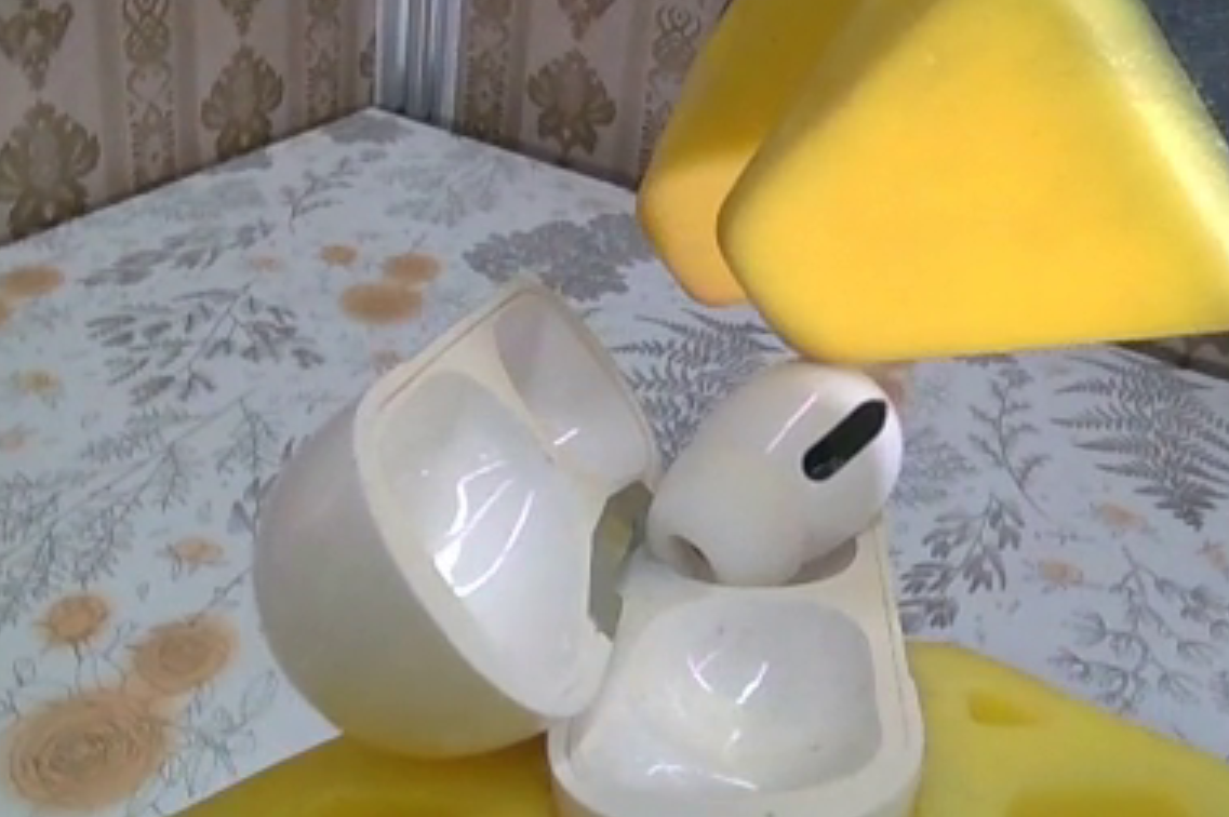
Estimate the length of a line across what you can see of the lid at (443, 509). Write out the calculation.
Actual size ≈ 2.1 cm
Edge pixels: (364, 399), (584, 704)
Size in pixels = √((584 - 364)² + (704 - 399)²) = 376 px
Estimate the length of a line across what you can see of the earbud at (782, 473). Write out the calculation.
Actual size ≈ 2.0 cm
Edge pixels: (666, 560), (887, 395)
Size in pixels = √((887 - 666)² + (560 - 395)²) = 276 px
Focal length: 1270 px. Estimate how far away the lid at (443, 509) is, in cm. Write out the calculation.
Depth = focal length × actual size / size in pixels = 1270 × 2.1 / 376 = 7.1 cm
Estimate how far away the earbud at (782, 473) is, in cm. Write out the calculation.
Depth = focal length × actual size / size in pixels = 1270 × 2.0 / 276 = 9.2 cm
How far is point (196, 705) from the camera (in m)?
0.381
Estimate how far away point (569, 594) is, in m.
0.078
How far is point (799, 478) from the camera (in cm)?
9.3
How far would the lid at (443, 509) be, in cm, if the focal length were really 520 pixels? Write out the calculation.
Depth = focal length × actual size / size in pixels = 520 × 2.1 / 376 = 2.9 cm
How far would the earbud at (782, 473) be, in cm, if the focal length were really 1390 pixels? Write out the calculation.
Depth = focal length × actual size / size in pixels = 1390 × 2.0 / 276 = 10.1 cm
